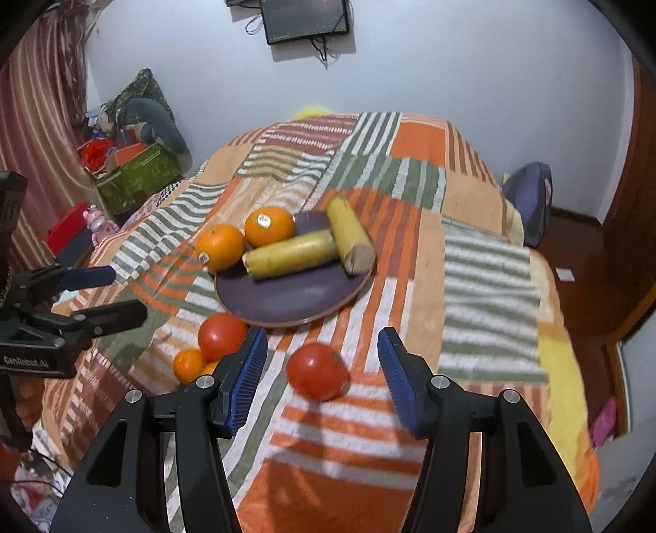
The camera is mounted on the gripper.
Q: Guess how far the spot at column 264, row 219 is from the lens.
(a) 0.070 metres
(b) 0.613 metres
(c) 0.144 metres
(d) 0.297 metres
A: (d)
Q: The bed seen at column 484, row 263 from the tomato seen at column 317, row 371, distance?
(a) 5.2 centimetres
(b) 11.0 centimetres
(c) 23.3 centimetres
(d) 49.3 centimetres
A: (c)
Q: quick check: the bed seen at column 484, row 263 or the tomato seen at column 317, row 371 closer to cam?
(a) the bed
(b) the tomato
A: (b)
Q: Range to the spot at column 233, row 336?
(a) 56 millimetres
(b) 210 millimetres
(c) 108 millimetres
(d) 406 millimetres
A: (b)
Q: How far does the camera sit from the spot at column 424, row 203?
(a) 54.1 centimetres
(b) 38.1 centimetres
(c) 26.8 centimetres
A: (b)
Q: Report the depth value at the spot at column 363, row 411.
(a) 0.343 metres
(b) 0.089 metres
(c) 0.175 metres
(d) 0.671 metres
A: (c)
